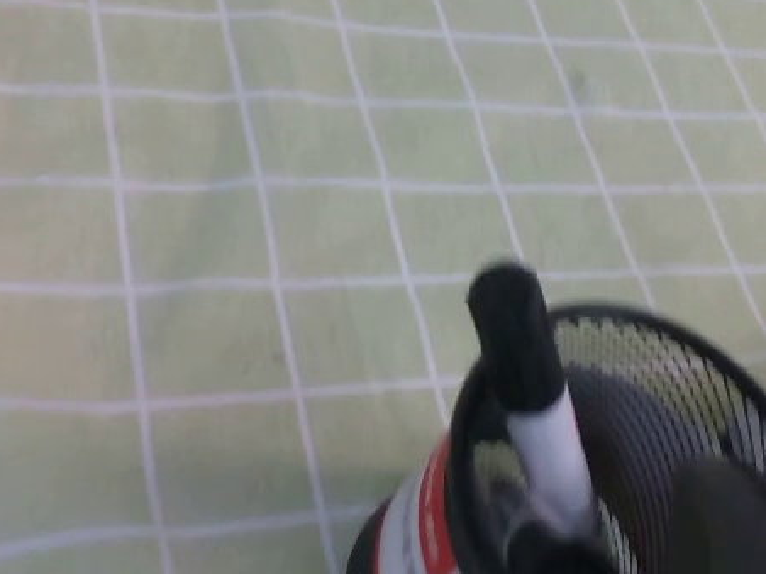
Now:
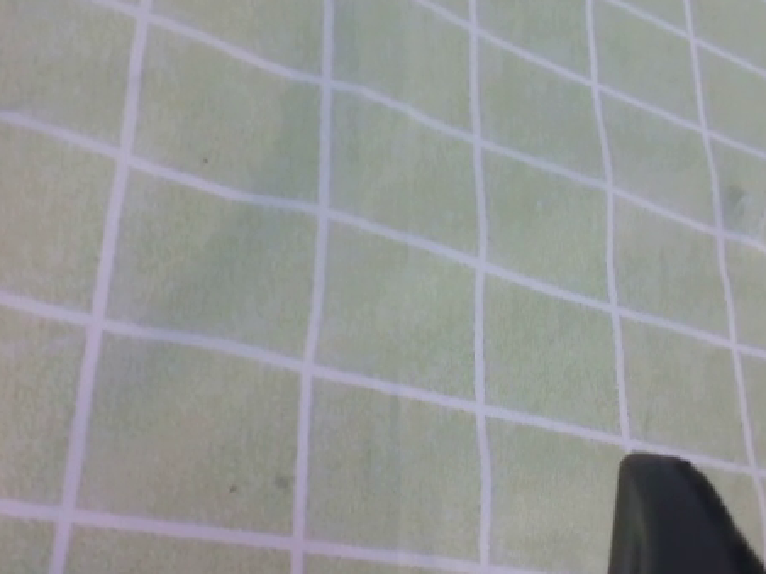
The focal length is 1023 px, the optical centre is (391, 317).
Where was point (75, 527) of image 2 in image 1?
[150, 411]
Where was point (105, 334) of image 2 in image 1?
[137, 295]
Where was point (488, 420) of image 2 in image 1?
[416, 286]
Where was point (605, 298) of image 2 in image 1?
[489, 182]
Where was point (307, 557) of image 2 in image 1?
[306, 399]
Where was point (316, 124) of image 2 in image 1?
[241, 126]
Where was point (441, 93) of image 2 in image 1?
[328, 77]
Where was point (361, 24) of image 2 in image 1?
[256, 48]
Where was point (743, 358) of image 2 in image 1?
[612, 196]
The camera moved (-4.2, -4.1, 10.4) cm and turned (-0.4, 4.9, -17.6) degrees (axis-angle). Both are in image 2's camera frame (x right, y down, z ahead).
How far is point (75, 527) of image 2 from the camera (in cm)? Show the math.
Same point in image 1: (150, 411)
Lens distortion: small
With the camera's turn undone = (150, 411) rotated by (0.4, -4.9, 17.6) degrees = (40, 313)
Disparity in y = 313 - 527 = -214 px
Pixels from centre = 313 - 317 = -4 px
Depth = (focal length × move down - pixels from centre × move ahead) / disparity = (1023 × (-4.1) - (-4) × 10.4) / (-214) = (-4194.3 - (-41.6)) / (-214) = -4152.7 / (-214) = 19.4 cm
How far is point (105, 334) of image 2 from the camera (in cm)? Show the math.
Same point in image 1: (137, 295)
Lens distortion: small
With the camera's turn undone = (137, 295) rotated by (0.4, -4.9, 17.6) degrees = (63, 196)
Disparity in y = 196 - 334 = -138 px
Pixels from centre = 196 - 317 = -121 px
Depth = (focal length × move down - pixels from centre × move ahead) / disparity = (1023 × (-4.1) - (-121) × 10.4) / (-138) = (-4194.3 - (-1258.4)) / (-138) = -2935.9 / (-138) = 21.3 cm
